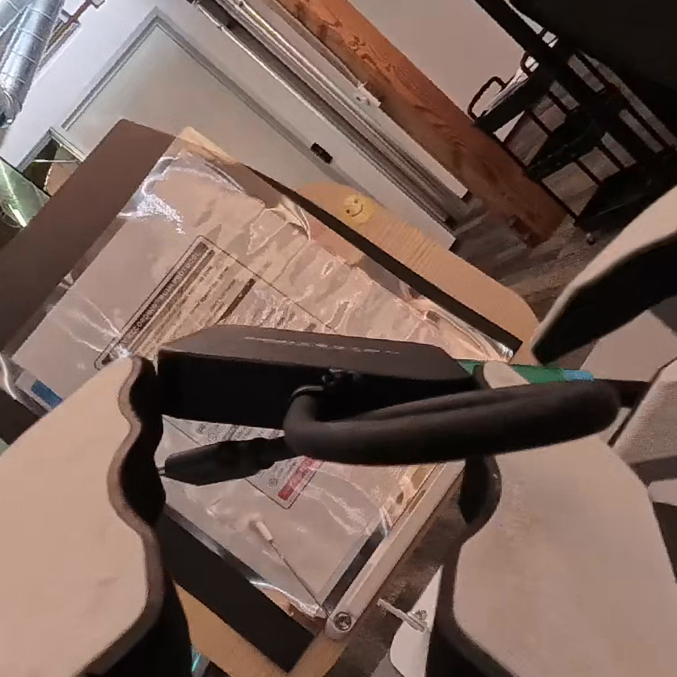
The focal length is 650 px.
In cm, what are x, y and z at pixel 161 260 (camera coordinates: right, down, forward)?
(-13.5, -5.5, 49.6)

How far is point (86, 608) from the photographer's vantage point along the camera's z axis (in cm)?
7.1

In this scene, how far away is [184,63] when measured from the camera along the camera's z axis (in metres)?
4.224

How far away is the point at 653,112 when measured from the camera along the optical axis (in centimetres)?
269.1

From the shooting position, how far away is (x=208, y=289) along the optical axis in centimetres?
49.2

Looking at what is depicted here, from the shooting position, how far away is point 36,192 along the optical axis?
3319mm

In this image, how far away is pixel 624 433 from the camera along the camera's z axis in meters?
0.128

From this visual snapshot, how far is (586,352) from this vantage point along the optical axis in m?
0.739

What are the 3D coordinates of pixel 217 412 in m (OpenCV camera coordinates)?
(-0.024, 0.015, 0.124)

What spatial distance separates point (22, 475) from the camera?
0.092 metres

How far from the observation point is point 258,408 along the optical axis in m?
0.123
